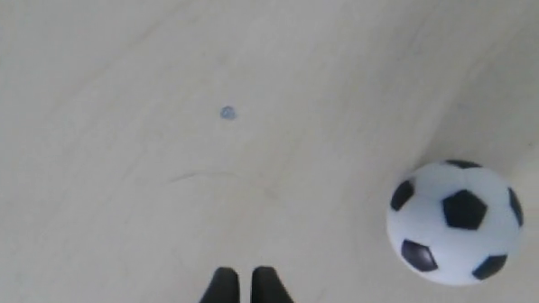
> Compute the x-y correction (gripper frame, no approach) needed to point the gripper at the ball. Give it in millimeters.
right: 54, up: 24
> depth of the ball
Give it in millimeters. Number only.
115
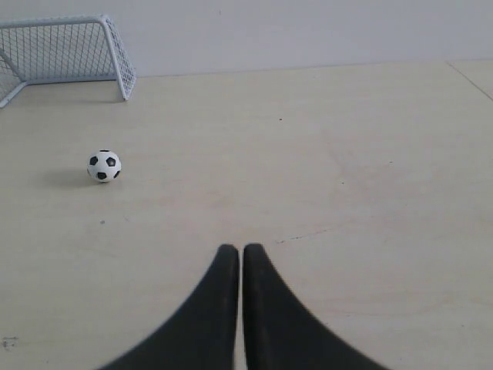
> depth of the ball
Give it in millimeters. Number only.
412
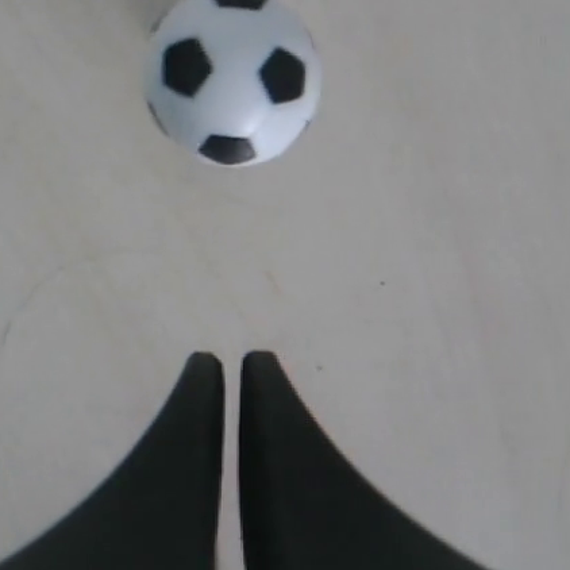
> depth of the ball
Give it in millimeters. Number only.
116
